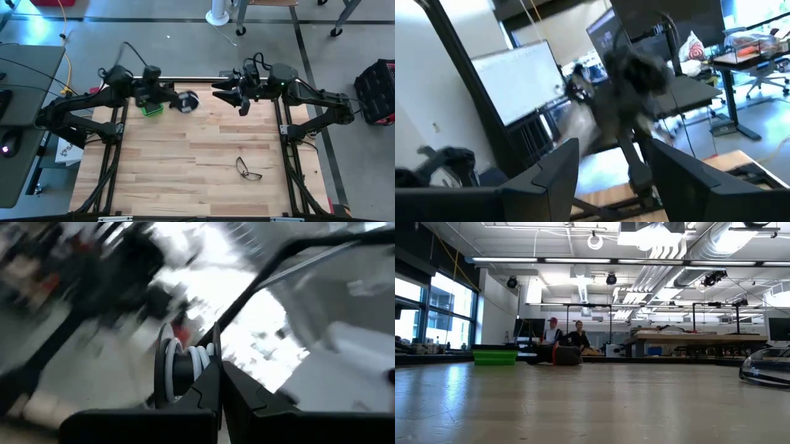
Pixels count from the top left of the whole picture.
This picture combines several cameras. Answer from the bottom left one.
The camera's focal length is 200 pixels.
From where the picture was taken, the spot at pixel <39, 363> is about 61.8 cm away.
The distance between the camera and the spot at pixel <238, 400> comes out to 7.0 cm.
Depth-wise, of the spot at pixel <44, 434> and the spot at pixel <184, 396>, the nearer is the spot at pixel <184, 396>.
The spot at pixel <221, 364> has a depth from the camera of 9.8 cm.
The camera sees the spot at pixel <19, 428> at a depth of 54.2 cm.
